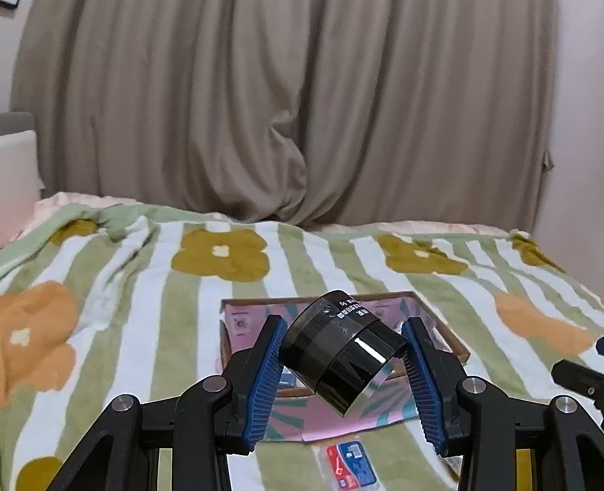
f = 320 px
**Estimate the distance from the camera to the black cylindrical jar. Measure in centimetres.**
8.8

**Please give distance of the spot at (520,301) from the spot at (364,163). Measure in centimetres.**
71.3

